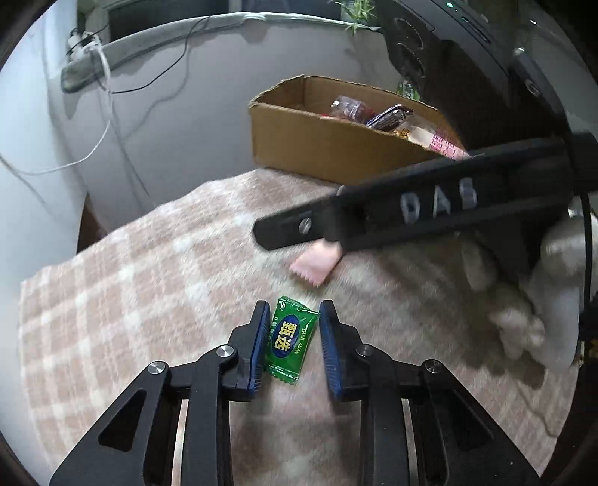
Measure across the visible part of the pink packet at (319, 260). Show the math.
Actual size ≈ 2.2 cm
Edges: (306, 250), (332, 270)
Size in the image = √((332 - 306)² + (270 - 250)²) = 33 px
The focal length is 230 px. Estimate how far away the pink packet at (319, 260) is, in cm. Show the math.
Depth = focal length × actual size / size in the image = 230 × 2.2 / 33 = 15.3 cm
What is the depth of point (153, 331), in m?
0.110
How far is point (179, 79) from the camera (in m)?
0.359
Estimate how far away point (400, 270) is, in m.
0.146
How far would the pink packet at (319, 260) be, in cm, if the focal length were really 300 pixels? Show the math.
Depth = focal length × actual size / size in the image = 300 × 2.2 / 33 = 20.0 cm
